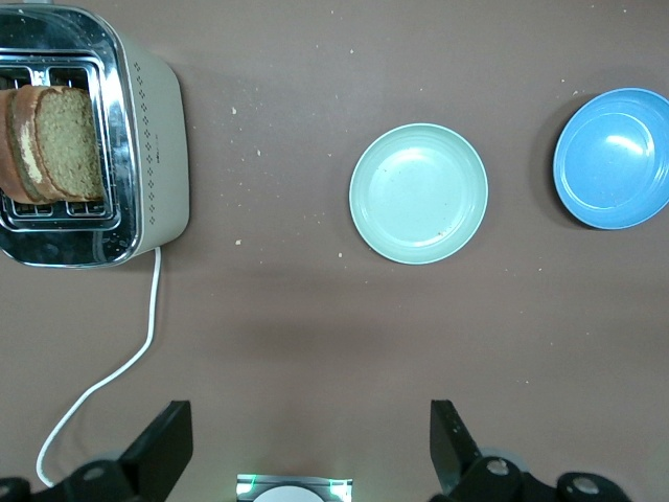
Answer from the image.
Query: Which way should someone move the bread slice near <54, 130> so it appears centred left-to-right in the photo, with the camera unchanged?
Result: right
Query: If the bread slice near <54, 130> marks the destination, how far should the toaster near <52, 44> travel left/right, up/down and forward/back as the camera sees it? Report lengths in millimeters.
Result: 5 right, 81 down, 6 back
